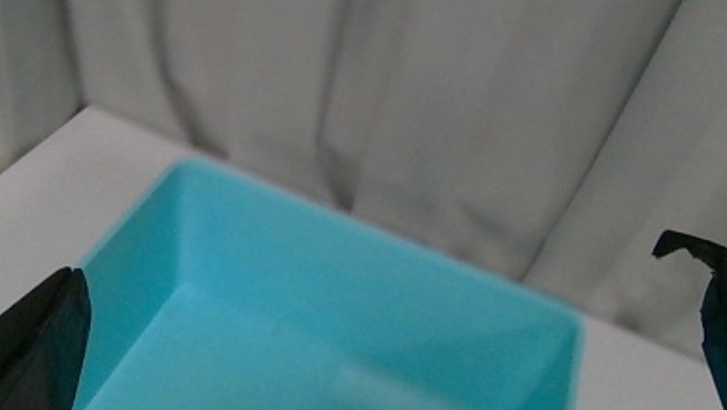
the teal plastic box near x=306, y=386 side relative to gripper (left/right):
Left
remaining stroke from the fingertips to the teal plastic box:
0.228 m
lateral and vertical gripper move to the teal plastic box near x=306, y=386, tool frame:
Left by 0.012 m, down by 0.292 m
